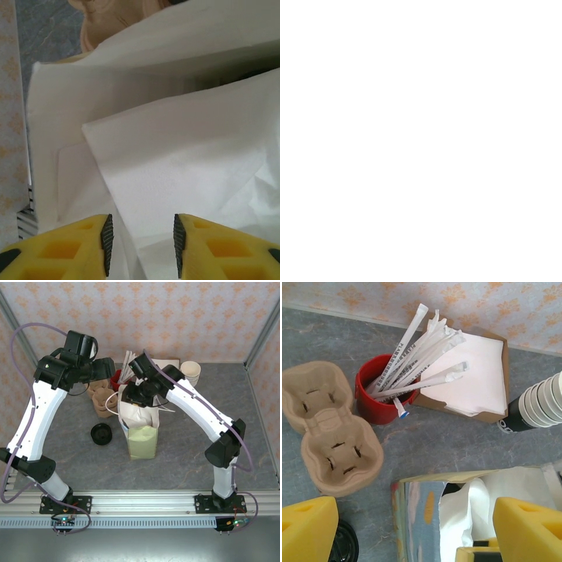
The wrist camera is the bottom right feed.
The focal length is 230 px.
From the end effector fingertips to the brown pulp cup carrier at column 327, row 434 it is 0.28 m.
